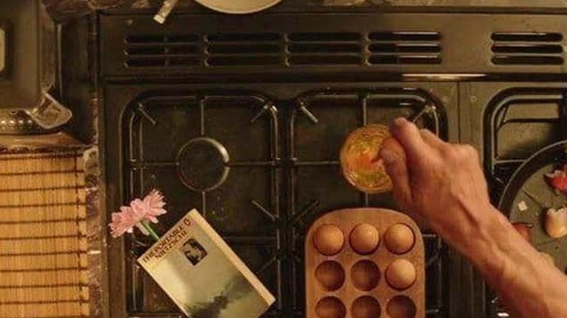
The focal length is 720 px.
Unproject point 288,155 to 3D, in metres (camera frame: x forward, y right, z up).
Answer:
(1.16, 0.01, 0.01)

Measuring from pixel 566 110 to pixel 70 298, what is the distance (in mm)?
890

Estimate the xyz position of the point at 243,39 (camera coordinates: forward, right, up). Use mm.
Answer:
(1161, -64, 193)

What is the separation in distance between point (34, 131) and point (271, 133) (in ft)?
1.20

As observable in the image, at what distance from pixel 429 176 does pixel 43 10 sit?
23.6 inches

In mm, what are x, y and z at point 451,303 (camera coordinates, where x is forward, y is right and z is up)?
(1161, 270, -232)

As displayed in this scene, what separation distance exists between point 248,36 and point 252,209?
28 centimetres

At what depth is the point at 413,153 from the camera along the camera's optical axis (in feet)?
3.27

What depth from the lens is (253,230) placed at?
1.18m

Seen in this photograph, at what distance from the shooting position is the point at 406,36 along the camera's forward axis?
1.16 meters

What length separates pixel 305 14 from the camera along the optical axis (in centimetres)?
115

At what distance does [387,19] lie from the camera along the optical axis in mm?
1155

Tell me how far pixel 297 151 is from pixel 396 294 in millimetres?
276

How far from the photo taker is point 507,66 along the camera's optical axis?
1.16m

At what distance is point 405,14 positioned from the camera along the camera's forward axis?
1156 mm

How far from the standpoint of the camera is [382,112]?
118 centimetres

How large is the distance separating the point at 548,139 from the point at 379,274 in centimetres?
37

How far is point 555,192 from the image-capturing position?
116 centimetres
